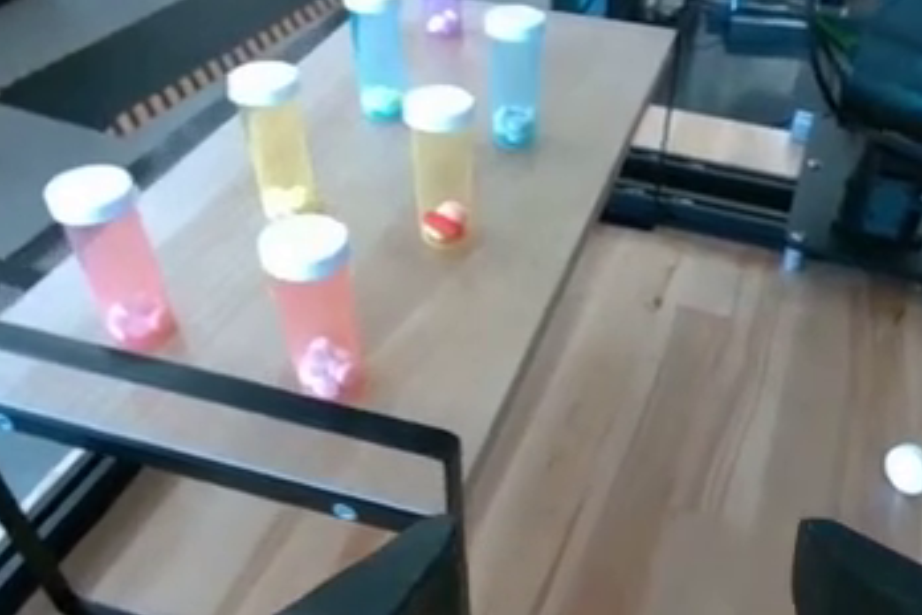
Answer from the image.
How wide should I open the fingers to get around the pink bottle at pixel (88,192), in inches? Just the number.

0.9

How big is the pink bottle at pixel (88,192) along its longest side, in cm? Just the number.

6.4

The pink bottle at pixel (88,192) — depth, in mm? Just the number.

277

